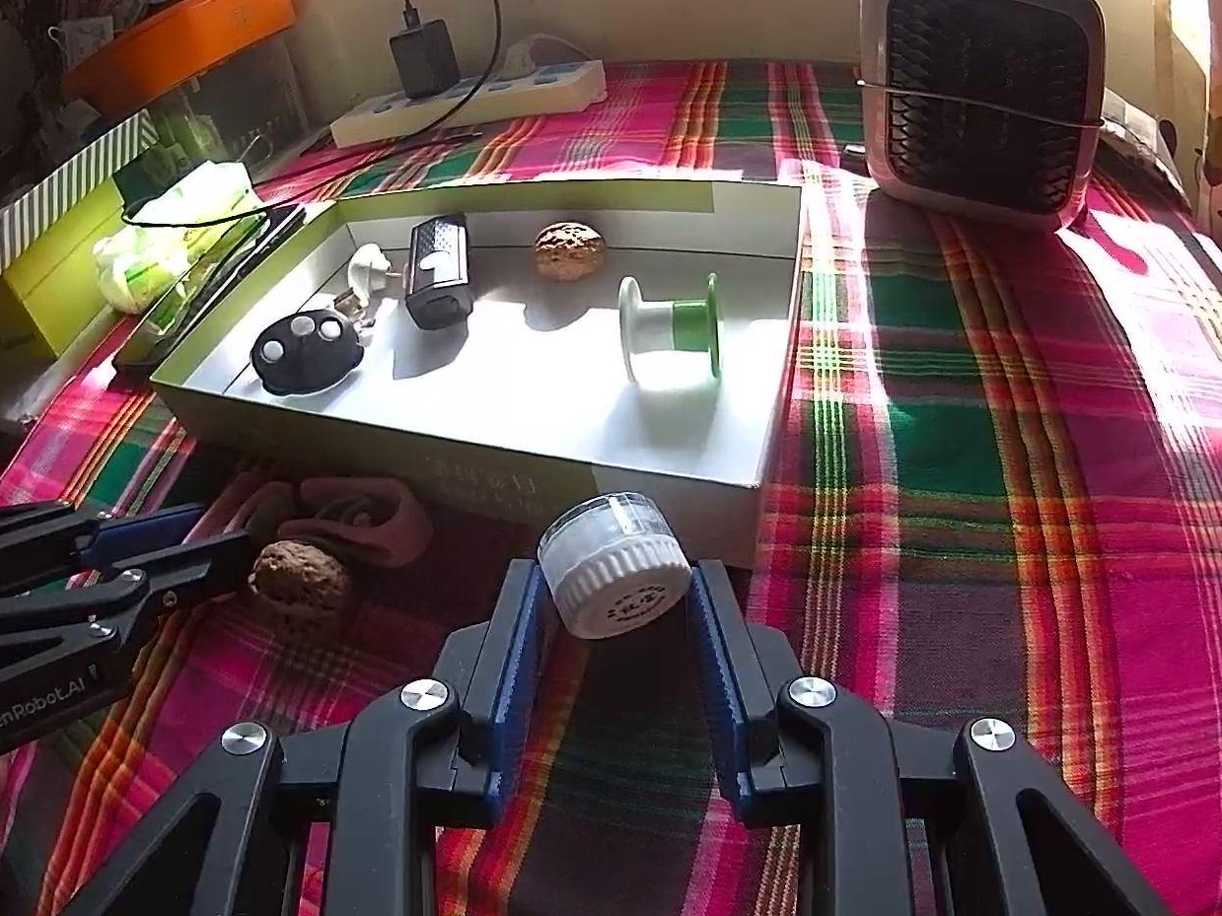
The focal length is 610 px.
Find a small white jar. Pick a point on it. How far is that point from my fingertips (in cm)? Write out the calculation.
Where the fingertips would meet: pixel (614, 592), depth ≈ 12.9 cm
Small white jar: pixel (608, 547), depth ≈ 11.1 cm
Ahead = object depth − fingertip depth = 11.1 − 12.9 = -1.8 cm
Right of the fingertips ≈ -0.1 cm
Down from the fingertips ≈ -1.4 cm
Straight-line distance = √(ahead² + right² + down²) = √((-1.8)² + (-0.1)² + (-1.4)²) = 2.3 cm
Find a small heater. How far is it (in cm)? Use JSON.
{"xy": [984, 91], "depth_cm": 19.6}
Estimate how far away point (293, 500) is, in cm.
19.0
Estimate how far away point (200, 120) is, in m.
0.445
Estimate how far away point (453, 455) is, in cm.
15.2
